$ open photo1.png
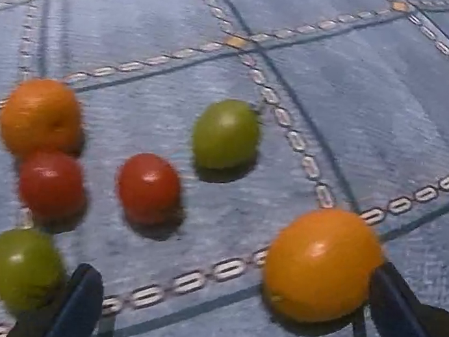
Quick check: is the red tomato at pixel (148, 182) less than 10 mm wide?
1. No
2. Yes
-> 1.
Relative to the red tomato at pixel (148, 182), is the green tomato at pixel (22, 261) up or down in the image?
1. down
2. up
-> 1.
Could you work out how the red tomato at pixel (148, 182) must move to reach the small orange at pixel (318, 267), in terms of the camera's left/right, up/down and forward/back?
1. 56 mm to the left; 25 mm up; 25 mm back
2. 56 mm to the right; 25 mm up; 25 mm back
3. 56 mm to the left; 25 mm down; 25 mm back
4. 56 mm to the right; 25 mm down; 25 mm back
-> 4.
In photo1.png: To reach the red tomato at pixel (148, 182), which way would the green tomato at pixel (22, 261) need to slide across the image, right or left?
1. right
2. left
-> 1.
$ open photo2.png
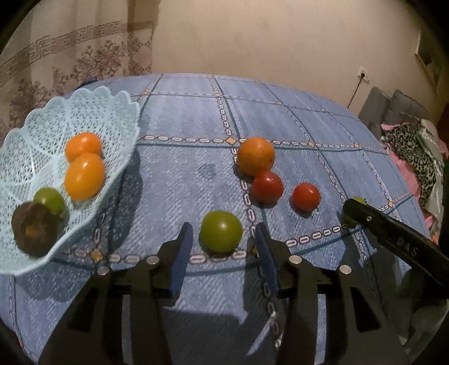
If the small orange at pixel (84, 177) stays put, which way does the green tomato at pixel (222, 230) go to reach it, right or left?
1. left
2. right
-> 1.
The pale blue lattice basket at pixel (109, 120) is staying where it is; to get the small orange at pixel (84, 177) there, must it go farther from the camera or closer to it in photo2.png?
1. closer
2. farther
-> 2.
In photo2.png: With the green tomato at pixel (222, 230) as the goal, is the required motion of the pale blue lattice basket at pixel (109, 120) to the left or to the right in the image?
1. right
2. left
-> 1.
